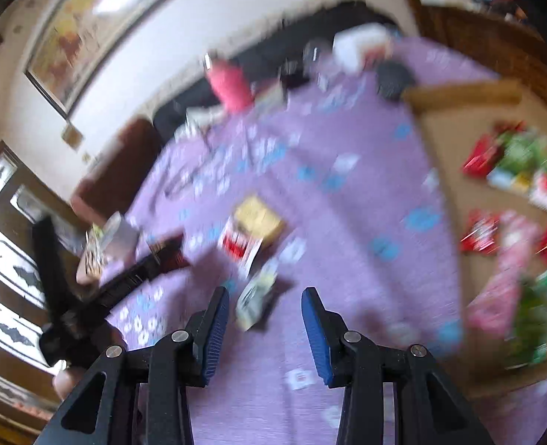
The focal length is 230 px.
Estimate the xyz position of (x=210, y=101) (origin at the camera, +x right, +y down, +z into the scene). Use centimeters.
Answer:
(-42.2, -83.3, 136.4)

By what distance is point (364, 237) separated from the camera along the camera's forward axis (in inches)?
7.14

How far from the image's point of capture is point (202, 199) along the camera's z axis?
1.173 feet

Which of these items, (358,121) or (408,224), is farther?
(358,121)

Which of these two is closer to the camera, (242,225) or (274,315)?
(274,315)

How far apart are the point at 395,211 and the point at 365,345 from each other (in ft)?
0.47

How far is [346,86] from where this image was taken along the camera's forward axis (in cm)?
35.6

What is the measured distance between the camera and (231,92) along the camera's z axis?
48.0cm

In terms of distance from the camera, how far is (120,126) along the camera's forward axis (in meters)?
1.65

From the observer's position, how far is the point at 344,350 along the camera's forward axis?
0.226 ft

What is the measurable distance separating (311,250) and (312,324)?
11.3 cm

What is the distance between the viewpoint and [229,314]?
0.667 feet

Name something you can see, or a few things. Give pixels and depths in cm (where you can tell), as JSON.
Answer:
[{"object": "box", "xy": [453, 133]}, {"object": "pale green packet", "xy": [256, 300], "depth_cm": 18.2}]

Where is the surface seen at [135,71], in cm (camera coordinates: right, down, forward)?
(-108.1, -123.6, 127.5)

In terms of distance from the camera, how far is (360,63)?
1.104ft

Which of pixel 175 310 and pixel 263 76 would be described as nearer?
pixel 175 310

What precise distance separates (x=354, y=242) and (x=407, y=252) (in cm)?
4.7

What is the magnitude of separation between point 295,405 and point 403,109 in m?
0.35
